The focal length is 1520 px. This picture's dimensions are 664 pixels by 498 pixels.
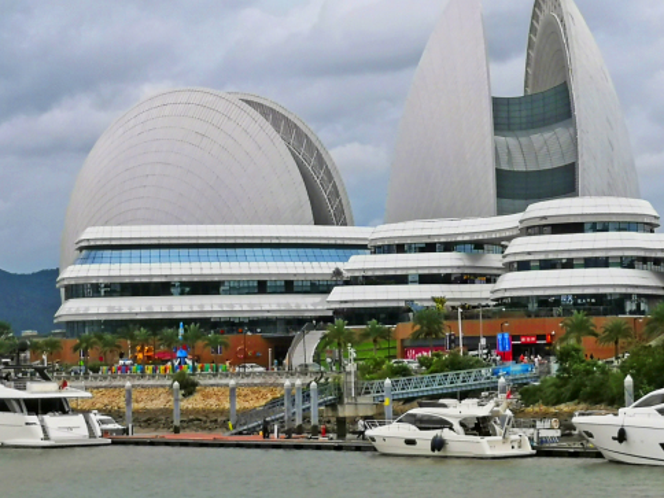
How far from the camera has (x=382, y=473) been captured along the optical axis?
70689mm

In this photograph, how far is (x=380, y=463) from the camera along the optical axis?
75.8 meters

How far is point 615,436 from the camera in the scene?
67284mm

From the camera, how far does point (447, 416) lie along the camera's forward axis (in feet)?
254

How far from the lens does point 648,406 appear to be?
66.7 meters

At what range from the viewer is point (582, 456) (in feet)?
242
